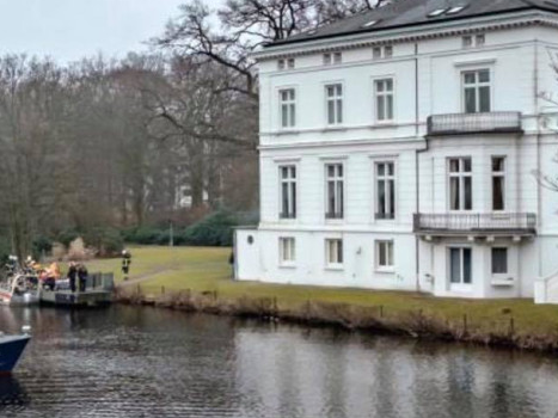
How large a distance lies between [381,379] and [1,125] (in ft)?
109

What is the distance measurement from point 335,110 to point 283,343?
1132cm

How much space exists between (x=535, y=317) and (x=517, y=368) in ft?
15.1

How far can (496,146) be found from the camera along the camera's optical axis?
3448cm

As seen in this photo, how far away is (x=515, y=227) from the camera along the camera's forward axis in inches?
1345

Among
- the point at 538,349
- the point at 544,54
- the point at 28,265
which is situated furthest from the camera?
the point at 28,265

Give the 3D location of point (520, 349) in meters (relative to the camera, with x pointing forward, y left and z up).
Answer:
(28.24, -6.57, -3.82)

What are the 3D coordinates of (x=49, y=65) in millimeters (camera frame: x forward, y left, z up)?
(71058, 15723, 9867)

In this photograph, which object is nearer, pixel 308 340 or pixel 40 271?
pixel 308 340

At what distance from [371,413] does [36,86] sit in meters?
48.6

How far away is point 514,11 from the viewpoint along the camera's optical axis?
33568mm

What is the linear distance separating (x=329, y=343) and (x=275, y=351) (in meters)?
2.08

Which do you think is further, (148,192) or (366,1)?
(148,192)

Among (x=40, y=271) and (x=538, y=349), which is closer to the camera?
(x=538, y=349)

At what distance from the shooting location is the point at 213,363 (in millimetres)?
27626

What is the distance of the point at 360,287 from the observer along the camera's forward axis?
125ft

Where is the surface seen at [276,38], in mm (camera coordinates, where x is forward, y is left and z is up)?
(48203, 112, 7907)

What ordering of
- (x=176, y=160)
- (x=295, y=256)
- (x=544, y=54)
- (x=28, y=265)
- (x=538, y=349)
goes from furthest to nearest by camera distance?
(x=176, y=160) → (x=28, y=265) → (x=295, y=256) → (x=544, y=54) → (x=538, y=349)

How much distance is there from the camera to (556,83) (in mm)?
34155

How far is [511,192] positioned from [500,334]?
6868 mm

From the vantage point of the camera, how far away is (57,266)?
5041 cm

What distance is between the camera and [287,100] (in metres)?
40.4

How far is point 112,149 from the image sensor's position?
2627 inches
